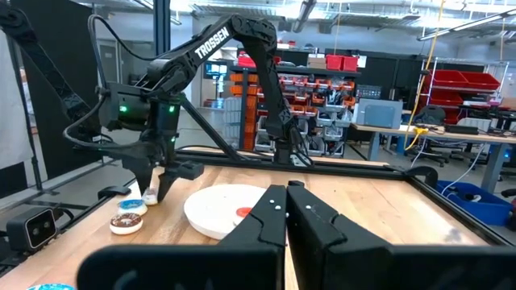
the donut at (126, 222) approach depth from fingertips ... 25.6 centimeters
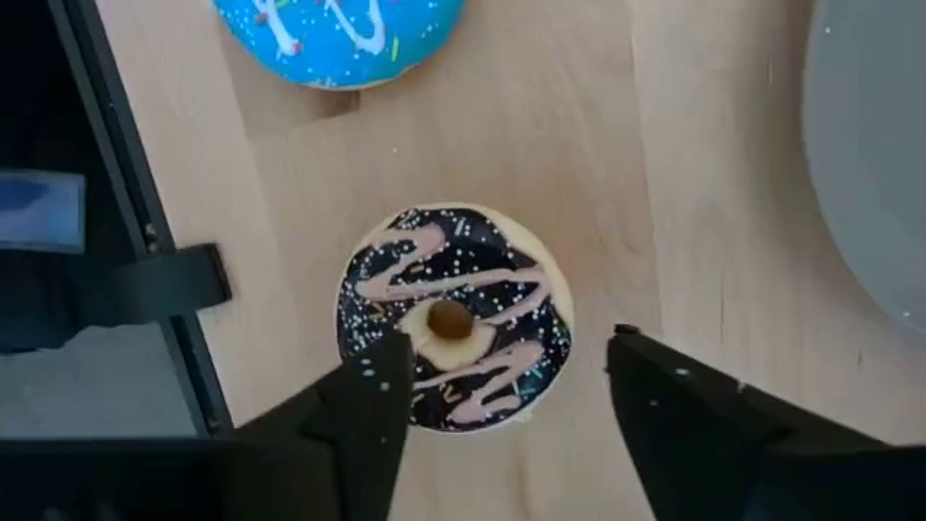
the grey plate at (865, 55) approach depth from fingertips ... 5.2 centimeters
